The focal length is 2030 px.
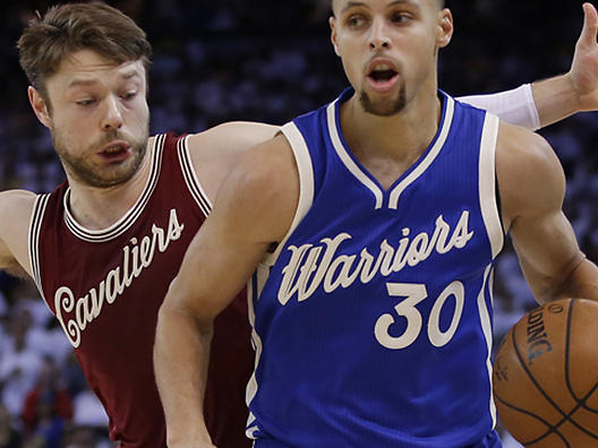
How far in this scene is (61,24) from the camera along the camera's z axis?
6459 mm

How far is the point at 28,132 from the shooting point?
1169 inches

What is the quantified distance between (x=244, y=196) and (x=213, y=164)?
65.0 inches

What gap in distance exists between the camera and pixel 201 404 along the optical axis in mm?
5173

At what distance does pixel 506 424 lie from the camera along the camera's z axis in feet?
18.0

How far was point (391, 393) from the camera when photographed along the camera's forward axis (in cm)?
496

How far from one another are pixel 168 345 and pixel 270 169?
592 mm

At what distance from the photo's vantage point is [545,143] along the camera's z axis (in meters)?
5.08

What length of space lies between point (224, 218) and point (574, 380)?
99 cm

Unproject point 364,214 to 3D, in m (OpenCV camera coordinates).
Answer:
(0.16, -0.02, 4.98)

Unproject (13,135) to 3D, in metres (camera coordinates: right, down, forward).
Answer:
(-4.19, -1.30, 29.63)

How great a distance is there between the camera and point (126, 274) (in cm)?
644

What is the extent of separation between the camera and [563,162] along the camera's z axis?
80.5 feet

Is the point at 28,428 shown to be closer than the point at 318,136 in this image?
No

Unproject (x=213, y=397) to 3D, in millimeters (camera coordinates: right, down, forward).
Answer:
(-265, 540, 6294)

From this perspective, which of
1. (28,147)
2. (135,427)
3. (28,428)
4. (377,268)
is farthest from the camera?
(28,147)

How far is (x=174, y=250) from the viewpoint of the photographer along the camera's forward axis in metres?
6.37

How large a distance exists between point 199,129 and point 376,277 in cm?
2401

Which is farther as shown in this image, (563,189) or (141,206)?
(141,206)

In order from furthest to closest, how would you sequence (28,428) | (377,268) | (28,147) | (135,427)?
(28,147)
(28,428)
(135,427)
(377,268)

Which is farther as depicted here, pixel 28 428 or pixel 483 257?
pixel 28 428

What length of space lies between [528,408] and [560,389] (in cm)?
13

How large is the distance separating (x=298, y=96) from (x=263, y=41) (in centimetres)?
261
